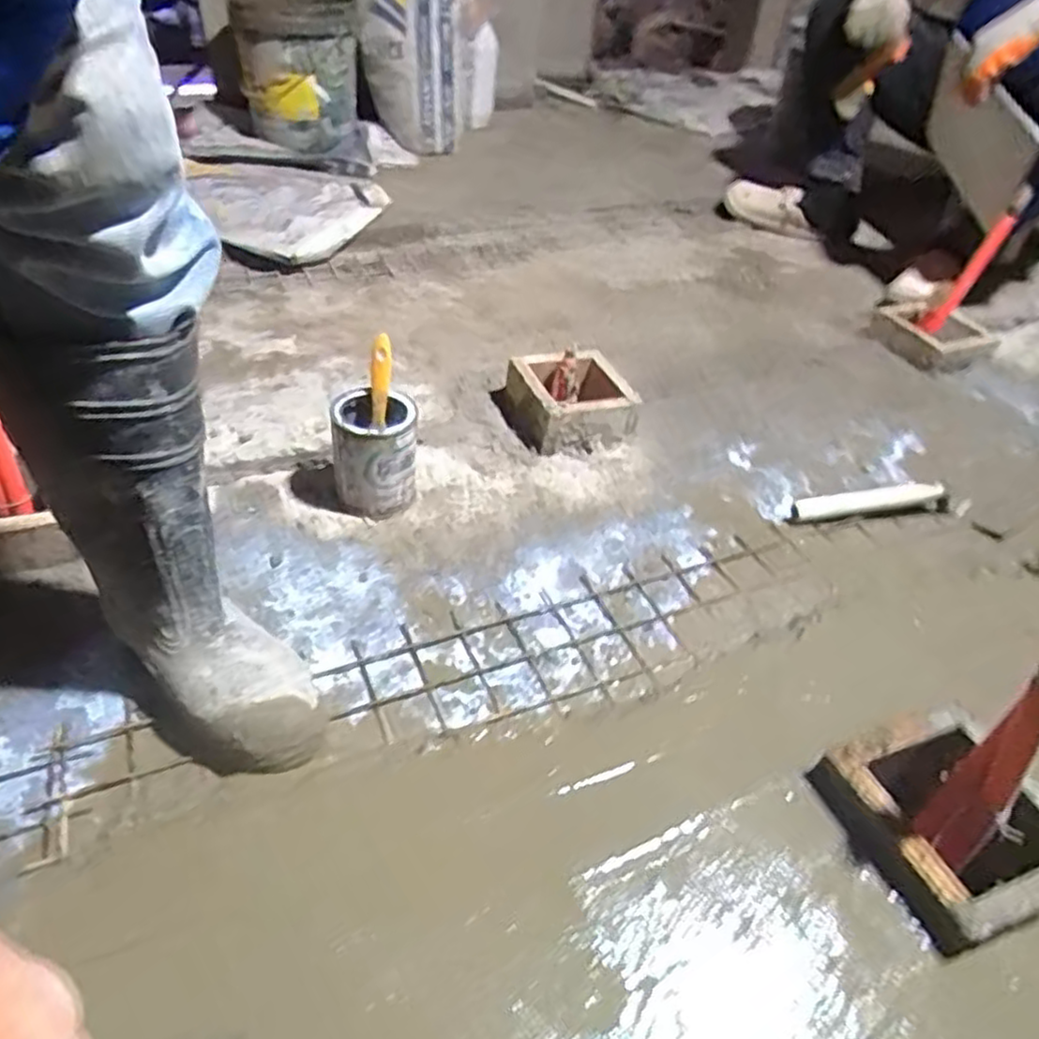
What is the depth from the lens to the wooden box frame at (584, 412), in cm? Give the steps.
Edges: (503, 403), (641, 403)
Actual size across the line of sight ≈ 20.7 cm
Apparent size = 641 - 503 = 138 px
Focal length ≈ 700 px
Depth = focal length * actual size / apparent size = 700 * 20.7 / 138 = 105.0 cm
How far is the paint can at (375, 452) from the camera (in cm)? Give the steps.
Edges: (366, 387), (366, 518)
Actual size across the line of sight ≈ 16.3 cm
Apparent size = 518 - 387 = 131 px
Depth = focal length * actual size / apparent size = 700 * 16.3 / 131 = 87.1 cm
